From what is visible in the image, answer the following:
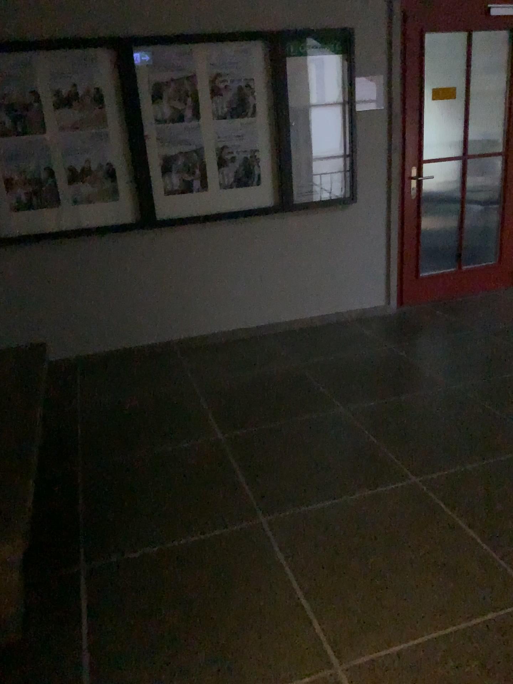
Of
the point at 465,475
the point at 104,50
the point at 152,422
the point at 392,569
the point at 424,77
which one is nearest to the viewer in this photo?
the point at 392,569

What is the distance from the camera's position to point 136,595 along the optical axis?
1874mm

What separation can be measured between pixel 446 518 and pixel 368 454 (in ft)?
1.72

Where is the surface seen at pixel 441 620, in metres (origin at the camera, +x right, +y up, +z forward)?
(0.55, -0.85, 1.68)

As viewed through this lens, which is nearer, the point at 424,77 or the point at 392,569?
the point at 392,569

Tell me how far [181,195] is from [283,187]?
2.38 ft

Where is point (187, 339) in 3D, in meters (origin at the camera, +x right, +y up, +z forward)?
(-0.49, -0.03, 4.09)

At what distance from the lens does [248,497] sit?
234 cm

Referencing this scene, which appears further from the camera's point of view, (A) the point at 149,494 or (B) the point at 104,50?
(B) the point at 104,50

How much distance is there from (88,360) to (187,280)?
876 mm

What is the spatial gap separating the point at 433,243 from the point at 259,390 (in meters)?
2.29

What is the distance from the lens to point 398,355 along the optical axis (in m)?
3.66

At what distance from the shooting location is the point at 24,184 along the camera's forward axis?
11.4 feet

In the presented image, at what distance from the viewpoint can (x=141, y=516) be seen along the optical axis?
7.48 feet

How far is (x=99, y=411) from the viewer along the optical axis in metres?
3.22

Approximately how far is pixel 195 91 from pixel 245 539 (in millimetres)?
2779

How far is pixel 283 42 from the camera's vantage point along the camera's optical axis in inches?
145

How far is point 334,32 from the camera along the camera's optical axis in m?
3.75

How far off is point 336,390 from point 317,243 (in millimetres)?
1350

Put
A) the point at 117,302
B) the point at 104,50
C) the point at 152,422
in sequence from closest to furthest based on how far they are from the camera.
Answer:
the point at 152,422, the point at 104,50, the point at 117,302

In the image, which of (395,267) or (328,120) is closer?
(328,120)

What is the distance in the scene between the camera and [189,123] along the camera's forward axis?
3650 mm

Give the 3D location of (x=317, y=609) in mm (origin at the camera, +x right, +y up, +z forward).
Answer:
(194, -850, 1755)
